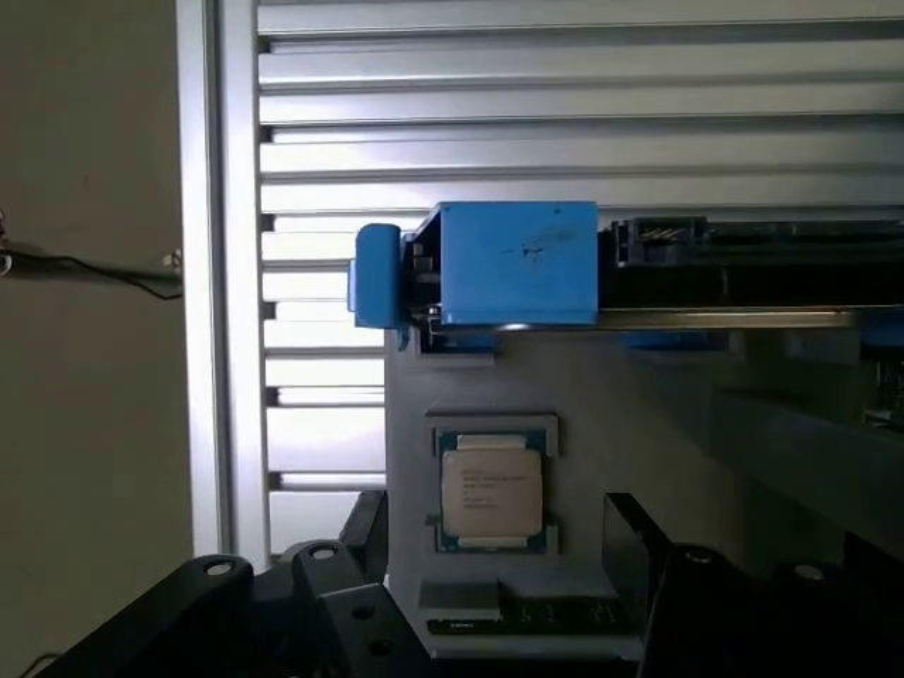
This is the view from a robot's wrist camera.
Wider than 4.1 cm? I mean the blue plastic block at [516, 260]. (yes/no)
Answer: No
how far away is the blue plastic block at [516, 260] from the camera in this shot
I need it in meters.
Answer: Roughly 0.089 m
